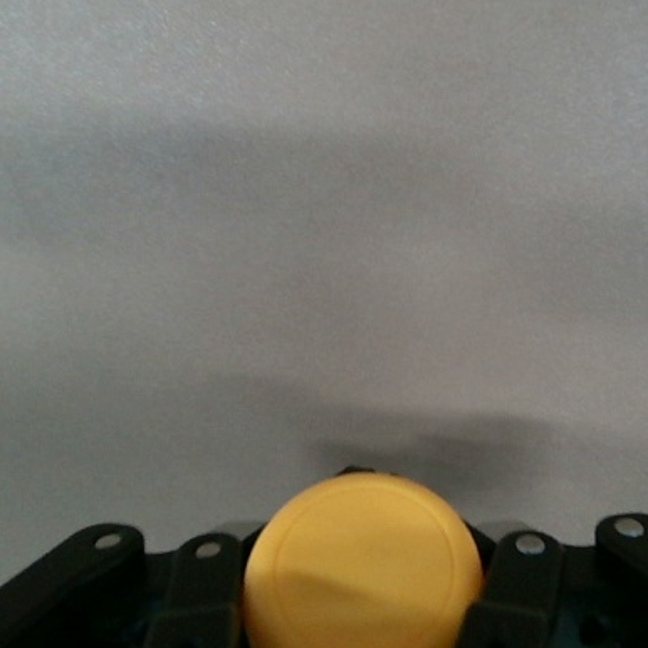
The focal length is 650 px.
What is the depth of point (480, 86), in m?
0.16
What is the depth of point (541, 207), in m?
0.16
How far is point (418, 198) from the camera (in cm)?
16.5
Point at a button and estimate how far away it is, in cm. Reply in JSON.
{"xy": [365, 564], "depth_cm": 10.2}
